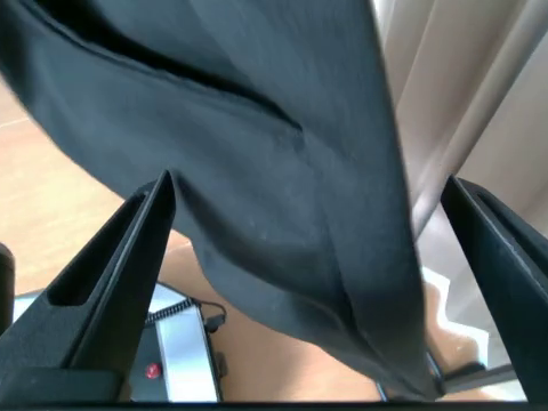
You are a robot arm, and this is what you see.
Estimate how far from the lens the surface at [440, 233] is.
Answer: 96.9 centimeters
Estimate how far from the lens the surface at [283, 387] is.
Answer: 102.5 centimeters
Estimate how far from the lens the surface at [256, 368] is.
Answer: 105.5 centimeters
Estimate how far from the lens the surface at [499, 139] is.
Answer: 66.3 centimeters
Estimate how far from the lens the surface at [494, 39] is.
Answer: 66.8 centimeters
